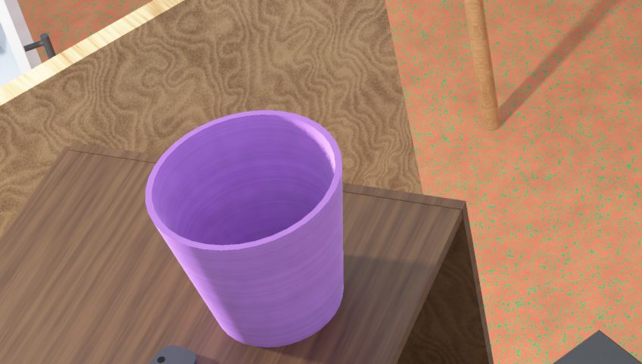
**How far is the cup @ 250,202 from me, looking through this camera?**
0.739 meters.

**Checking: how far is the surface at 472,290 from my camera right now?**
0.795 meters.

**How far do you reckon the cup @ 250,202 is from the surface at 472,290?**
0.131 meters.

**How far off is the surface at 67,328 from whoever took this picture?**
0.747 meters.

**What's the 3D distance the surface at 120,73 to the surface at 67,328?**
0.510 meters.

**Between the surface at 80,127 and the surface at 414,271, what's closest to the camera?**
The surface at 414,271.

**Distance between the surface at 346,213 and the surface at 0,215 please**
0.531 meters.

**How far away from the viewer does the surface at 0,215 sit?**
1.230 meters.

